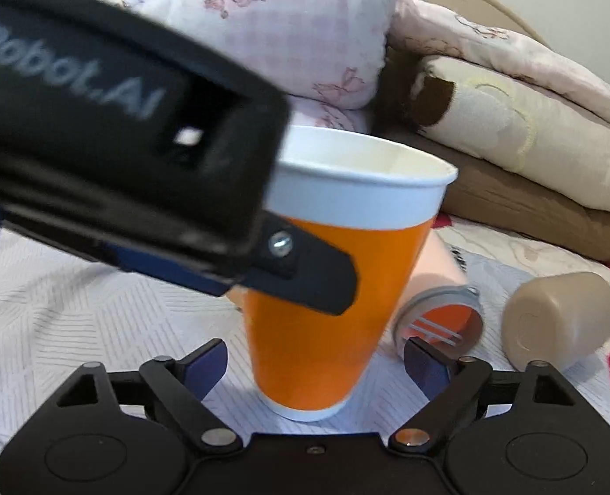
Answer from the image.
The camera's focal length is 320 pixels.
How far away from the viewer does the bedspread at column 72, row 315 sit?
=> 195 mm
Give an estimate of the distance between the surface at column 206, row 463 and the surface at column 265, row 49.
=> 412 mm
Estimate how far the orange cup at column 317, row 352 lies from the surface at column 316, row 204 in the physical scene.
=> 66 mm
